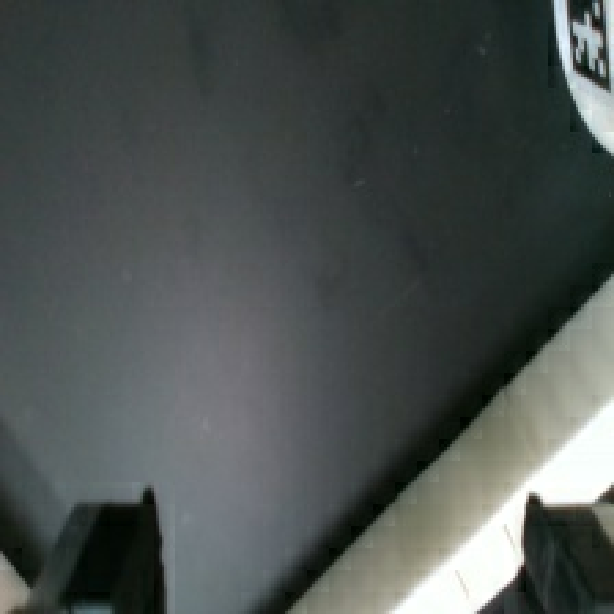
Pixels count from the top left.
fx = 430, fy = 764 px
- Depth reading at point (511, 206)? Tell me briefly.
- Estimated at 16 centimeters.
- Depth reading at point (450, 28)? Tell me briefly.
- Estimated at 14 centimeters.
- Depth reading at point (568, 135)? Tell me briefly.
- Estimated at 15 centimeters.
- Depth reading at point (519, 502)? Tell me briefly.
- Estimated at 16 centimeters.
